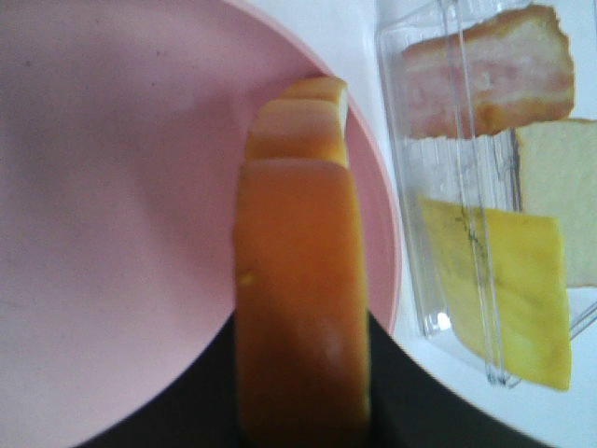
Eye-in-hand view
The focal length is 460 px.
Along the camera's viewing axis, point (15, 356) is 5.7 in out.
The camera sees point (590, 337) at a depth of 15.2 in.
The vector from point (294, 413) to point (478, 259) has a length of 6.5 in.
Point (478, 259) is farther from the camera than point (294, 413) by 5.7 in.
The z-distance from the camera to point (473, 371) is 11.6 in.
